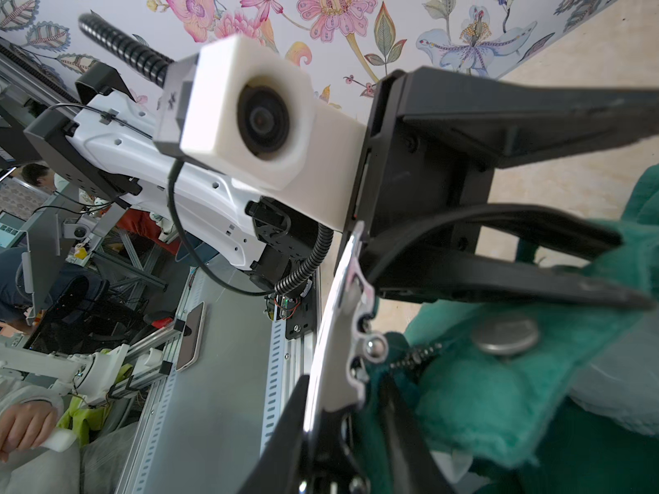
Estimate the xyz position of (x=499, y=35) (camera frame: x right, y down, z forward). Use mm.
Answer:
(352, -408, 537)

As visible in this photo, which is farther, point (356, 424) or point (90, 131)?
point (90, 131)

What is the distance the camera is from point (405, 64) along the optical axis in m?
0.58

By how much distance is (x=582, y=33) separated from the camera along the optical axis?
1.469 ft

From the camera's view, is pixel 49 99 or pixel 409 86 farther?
pixel 49 99

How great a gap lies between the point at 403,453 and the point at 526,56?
779 millimetres

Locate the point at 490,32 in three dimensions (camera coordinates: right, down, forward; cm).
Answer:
(33.2, -41.0, 53.3)

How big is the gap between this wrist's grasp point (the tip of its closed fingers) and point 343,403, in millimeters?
24

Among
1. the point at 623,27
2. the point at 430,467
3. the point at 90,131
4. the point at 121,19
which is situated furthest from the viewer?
the point at 121,19

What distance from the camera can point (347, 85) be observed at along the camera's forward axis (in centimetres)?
60.7

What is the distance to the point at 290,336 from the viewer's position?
545 millimetres

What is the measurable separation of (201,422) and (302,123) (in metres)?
0.69

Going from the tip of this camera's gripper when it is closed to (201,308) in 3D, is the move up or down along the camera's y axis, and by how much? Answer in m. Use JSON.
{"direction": "down", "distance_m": 0.122}

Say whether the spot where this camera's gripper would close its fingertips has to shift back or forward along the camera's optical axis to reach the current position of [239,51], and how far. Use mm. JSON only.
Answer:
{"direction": "back", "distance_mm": 24}

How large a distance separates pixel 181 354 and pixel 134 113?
68.8 centimetres

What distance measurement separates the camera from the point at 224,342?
2.306 ft

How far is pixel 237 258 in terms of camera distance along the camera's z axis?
1.474ft

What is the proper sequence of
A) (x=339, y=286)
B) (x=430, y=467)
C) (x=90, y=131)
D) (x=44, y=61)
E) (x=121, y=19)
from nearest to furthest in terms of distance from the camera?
1. (x=430, y=467)
2. (x=339, y=286)
3. (x=90, y=131)
4. (x=121, y=19)
5. (x=44, y=61)

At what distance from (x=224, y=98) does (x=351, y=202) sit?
0.205ft

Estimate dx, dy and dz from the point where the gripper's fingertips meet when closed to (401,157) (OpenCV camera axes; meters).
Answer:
(0.023, -0.080, 0.010)

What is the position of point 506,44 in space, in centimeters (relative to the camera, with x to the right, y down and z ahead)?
(37.6, -40.0, 54.9)

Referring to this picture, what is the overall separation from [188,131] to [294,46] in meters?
0.60

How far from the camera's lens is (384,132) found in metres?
0.11

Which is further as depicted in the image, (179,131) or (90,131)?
(90,131)

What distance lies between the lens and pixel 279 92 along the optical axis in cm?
8.4

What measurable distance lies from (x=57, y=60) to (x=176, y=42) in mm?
248

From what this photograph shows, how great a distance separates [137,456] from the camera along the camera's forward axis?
2.285 ft
